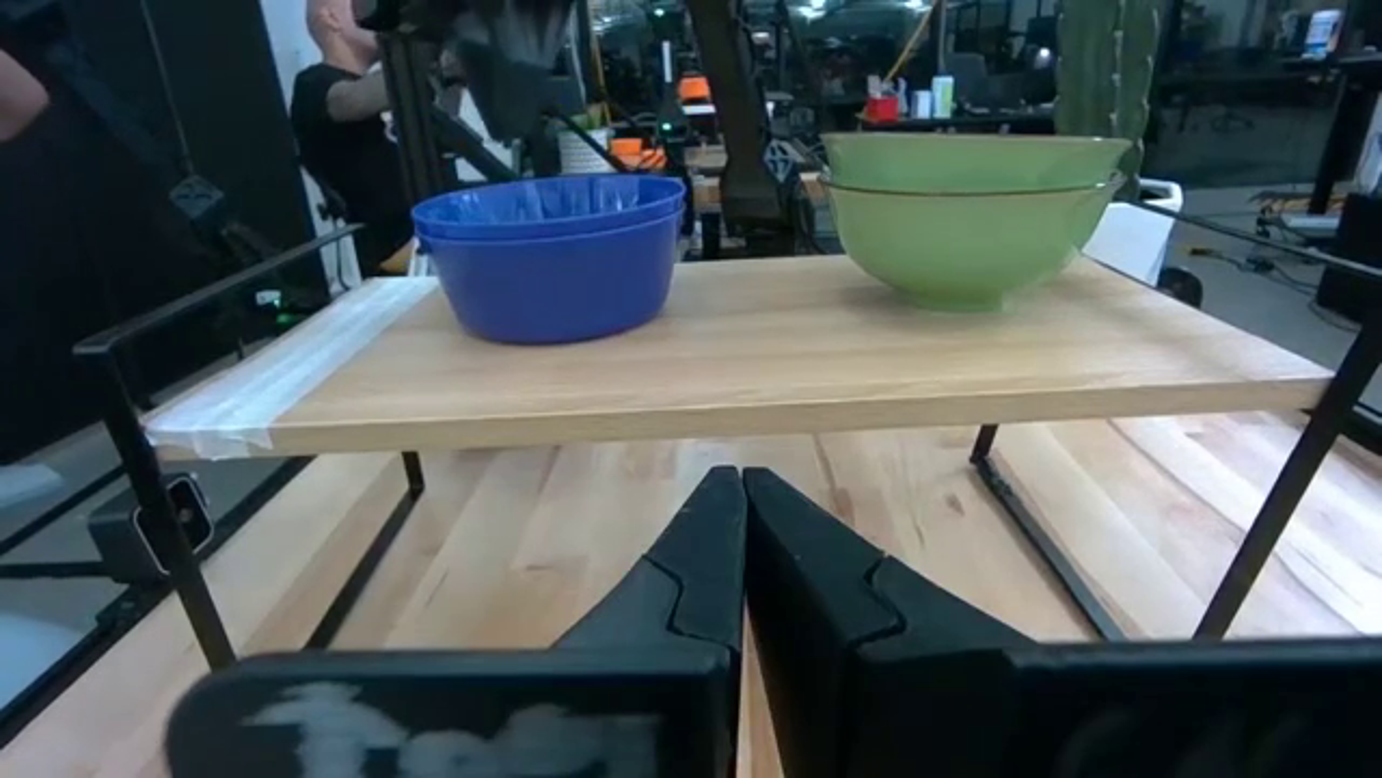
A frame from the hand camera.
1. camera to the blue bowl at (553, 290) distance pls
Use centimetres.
27.3 cm
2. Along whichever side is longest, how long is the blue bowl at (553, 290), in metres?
0.091 m
